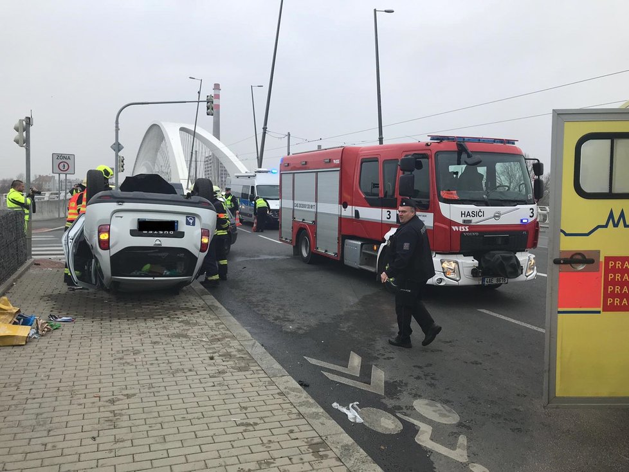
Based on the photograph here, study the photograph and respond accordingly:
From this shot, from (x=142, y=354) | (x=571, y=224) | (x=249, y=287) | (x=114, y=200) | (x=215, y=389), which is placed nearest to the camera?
(x=571, y=224)

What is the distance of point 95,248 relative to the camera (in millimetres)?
7598

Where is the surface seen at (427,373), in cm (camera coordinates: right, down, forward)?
(116, 141, 585)

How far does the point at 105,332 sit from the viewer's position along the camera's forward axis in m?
6.77

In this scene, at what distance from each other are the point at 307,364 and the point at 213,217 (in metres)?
3.12

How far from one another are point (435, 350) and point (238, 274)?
21.0 feet

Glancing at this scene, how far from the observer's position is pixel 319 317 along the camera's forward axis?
8352 mm

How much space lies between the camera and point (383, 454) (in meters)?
4.01

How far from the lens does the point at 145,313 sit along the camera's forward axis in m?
7.86

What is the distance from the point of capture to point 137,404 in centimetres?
461

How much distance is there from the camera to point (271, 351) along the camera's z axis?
6.59m

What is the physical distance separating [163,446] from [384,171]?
24.0 feet

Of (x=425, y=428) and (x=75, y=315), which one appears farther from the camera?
(x=75, y=315)

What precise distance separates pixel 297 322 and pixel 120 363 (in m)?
2.90

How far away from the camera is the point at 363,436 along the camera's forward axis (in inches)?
169

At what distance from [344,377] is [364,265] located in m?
5.29

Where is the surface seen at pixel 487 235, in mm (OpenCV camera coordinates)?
(2683, -5, 8828)

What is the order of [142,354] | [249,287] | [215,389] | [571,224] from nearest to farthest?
[571,224] < [215,389] < [142,354] < [249,287]

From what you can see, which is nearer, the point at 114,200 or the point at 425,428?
the point at 425,428

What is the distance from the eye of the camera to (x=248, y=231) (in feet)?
80.2

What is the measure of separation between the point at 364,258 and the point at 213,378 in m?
5.95

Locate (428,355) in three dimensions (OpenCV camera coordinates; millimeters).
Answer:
(1305, 1364, 6496)

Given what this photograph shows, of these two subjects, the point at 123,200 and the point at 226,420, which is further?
the point at 123,200
